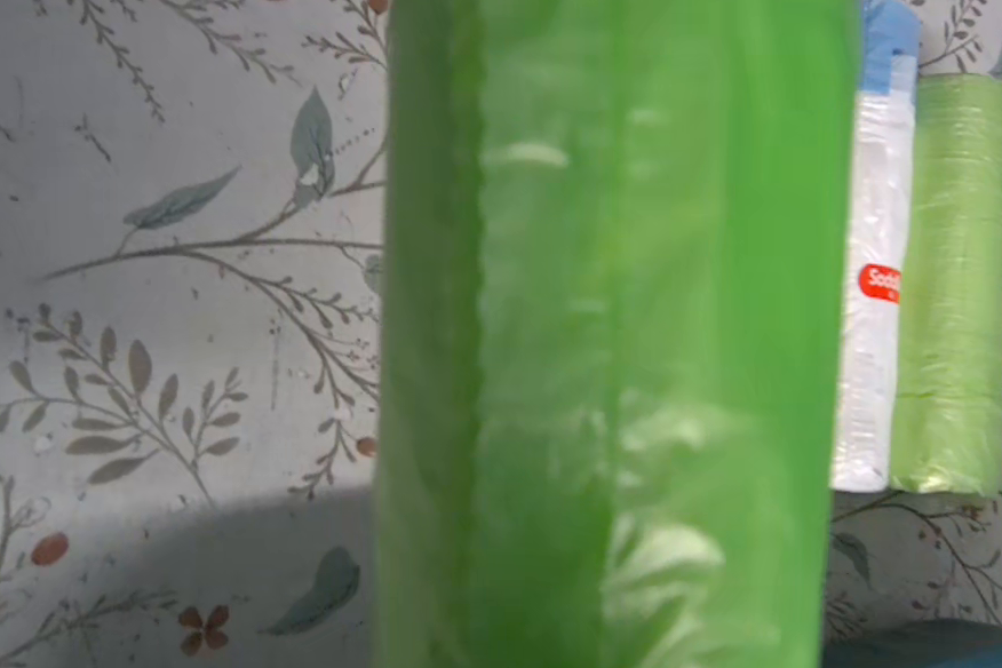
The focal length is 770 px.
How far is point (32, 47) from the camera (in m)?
0.172
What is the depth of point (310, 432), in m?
0.201
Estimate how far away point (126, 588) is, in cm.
18.2
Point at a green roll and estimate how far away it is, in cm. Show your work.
Pixel: (946, 429)
Edge pixels: (945, 492), (967, 74)
Size in pixels = √((967 - 945)² + (492 - 74)²) = 419 px
True size ≈ 12.8 cm
Distance from the camera = focal length × true size / size in pixels = 770 × 12.8 / 419 = 23.5 cm
